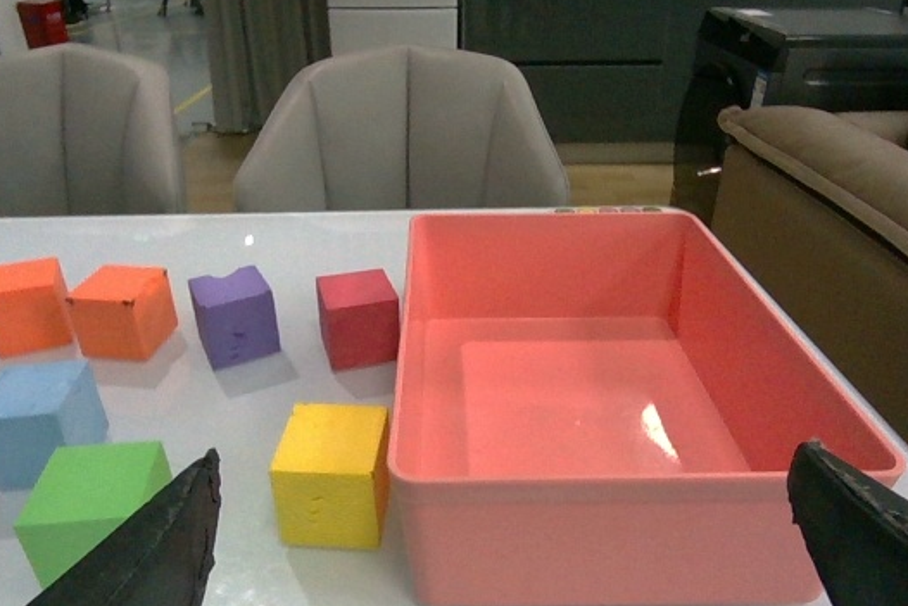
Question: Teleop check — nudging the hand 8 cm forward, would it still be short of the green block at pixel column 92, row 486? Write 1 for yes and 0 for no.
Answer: 1

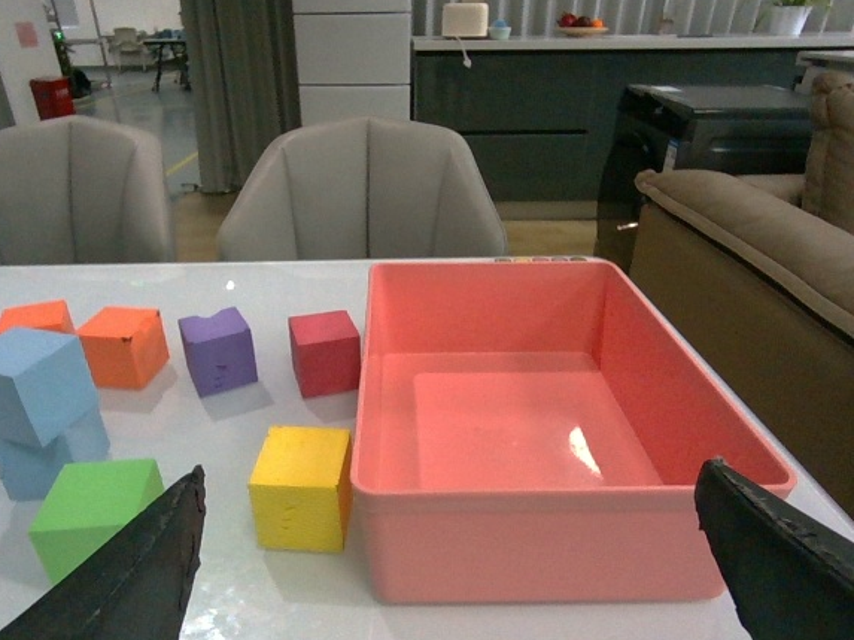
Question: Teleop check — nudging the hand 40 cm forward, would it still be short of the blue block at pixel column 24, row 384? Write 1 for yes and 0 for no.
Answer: 0

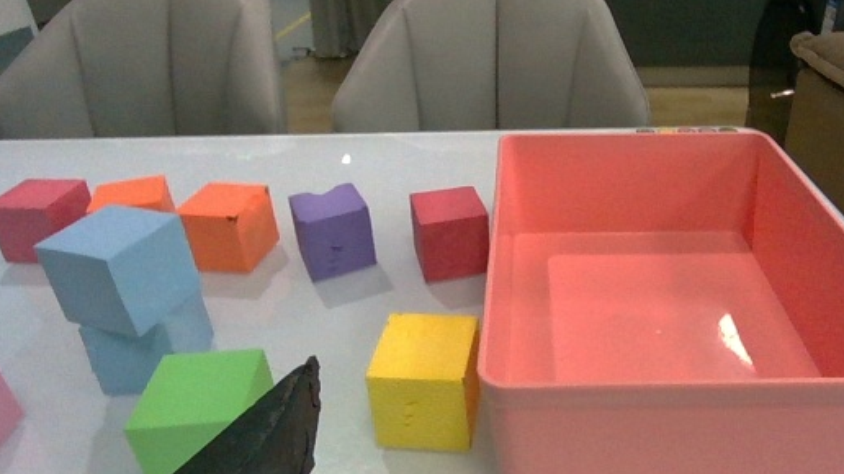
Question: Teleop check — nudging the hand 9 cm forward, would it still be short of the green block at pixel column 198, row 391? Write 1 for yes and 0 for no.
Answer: 1

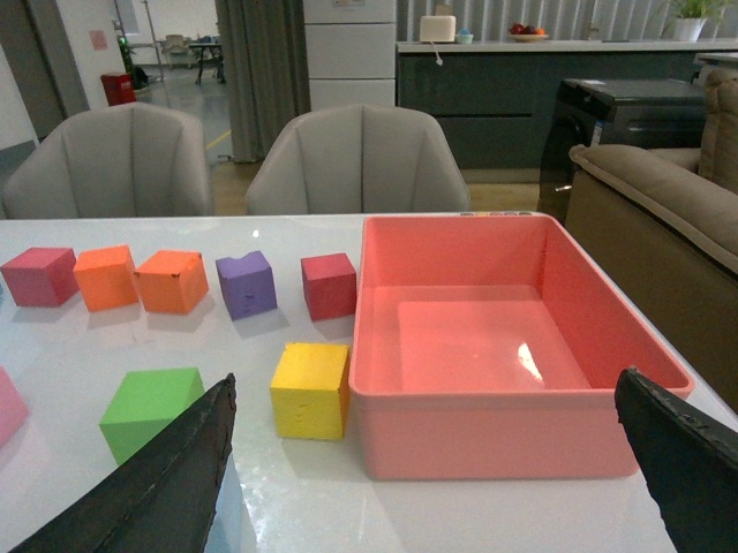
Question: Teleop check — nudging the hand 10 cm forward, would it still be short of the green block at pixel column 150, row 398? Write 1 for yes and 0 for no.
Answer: 1

